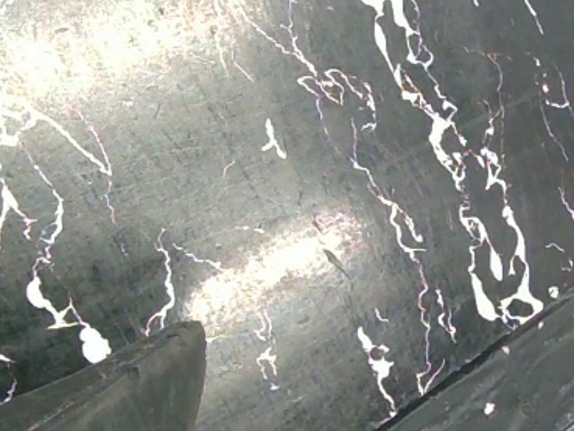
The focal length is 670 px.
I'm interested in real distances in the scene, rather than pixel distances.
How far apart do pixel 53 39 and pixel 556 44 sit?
236 millimetres

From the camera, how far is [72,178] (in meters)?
0.247

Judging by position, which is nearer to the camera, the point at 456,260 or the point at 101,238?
the point at 101,238

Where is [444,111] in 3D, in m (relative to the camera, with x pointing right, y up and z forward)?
(0.073, 0.048, 0.309)

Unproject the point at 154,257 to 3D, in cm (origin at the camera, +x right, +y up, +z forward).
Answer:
(-4.7, -1.6, 25.7)

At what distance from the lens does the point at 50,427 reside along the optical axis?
0.304ft

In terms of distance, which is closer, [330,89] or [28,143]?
[28,143]

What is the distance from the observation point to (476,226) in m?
0.315

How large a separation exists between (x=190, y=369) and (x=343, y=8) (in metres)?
0.191

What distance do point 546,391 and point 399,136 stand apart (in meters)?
0.158

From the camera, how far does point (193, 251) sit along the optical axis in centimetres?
26.2

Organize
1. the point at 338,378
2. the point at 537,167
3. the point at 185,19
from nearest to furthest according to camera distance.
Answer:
the point at 185,19 → the point at 338,378 → the point at 537,167

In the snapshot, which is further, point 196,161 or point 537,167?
point 537,167

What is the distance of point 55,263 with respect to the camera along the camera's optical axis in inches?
9.60

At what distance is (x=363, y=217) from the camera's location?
0.954 ft

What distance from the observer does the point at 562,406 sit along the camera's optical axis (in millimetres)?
338

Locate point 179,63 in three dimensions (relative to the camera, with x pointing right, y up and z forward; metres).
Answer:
(-0.038, 0.056, 0.262)

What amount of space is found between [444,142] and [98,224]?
154 millimetres

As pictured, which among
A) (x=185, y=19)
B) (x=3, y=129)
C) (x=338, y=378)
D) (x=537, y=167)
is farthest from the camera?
(x=537, y=167)

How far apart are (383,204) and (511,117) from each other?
3.43 inches

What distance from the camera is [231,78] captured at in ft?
0.884

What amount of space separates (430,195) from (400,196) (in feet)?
0.053

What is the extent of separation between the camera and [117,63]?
254 millimetres
